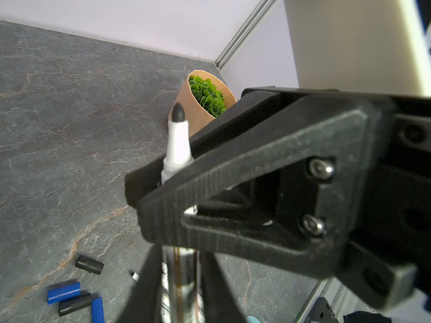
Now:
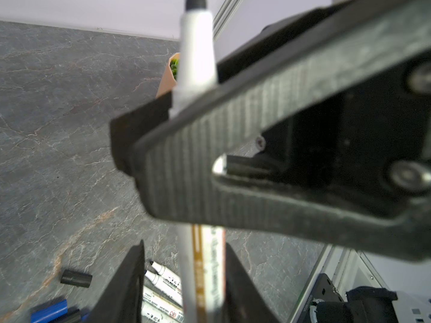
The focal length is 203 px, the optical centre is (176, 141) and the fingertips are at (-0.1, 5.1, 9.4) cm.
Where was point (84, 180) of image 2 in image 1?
[102, 176]
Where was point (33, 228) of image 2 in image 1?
[55, 213]
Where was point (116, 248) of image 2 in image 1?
[126, 243]
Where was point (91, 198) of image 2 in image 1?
[107, 194]
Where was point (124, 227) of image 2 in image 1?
[134, 224]
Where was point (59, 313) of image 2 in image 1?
[72, 294]
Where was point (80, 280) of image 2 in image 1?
[93, 266]
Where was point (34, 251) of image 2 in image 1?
[54, 235]
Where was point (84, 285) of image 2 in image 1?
[96, 272]
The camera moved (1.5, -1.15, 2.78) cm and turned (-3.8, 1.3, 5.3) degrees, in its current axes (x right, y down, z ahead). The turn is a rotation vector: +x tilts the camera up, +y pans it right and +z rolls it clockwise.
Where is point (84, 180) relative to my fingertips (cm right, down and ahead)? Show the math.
Same point in image 1: (102, 176)
Lens distortion: small
Corrected for the turn = (102, 176) rotated by (3.8, -1.3, -5.3) degrees = (100, 169)
Parallax in x = 100 − 84 = 16 px
Pixels from centre = 100 − 176 = -76 px
Depth = (focal length × move right − pixels from centre × move ahead) / parallax = (203 × 1.5 − (-76) × 2.78) / 16 = (304.5 − (-211.28)) / 16 = 515.78 / 16 = 32.2 cm
Right of the camera ≈ -14.7 cm
Down from the camera ≈ 5.7 cm
Offset = (right, down, depth) − fingertips = (-14.7, 5.7, 32.2) − (-0.1, 5.1, 9.4) = (-14.6, 0.6, 22.8) cm
If I closed now, would that point be between the fingertips? no
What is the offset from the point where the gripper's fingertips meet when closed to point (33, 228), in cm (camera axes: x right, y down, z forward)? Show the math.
Same point in image 1: (55, 213)
Lens distortion: small
Corrected for the turn = (55, 213) rotated by (3.8, -1.3, -5.3) degrees = (58, 210)
Parallax in x = 58 − 33 = 25 px
Pixels from centre = 58 − 176 = -118 px
Depth = (focal length × move right − pixels from centre × move ahead) / parallax = (203 × 1.5 − (-118) × 2.78) / 25 = (304.5 − (-328.04)) / 25 = 632.54 / 25 = 25.3 cm
Right of the camera ≈ -18.0 cm
Down from the camera ≈ 10.1 cm
Offset = (right, down, depth) − fingertips = (-18.0, 10.1, 25.3) − (-0.1, 5.1, 9.4) = (-17.9, 5.0, 15.9) cm
If I closed now, would that point be between the fingertips? no
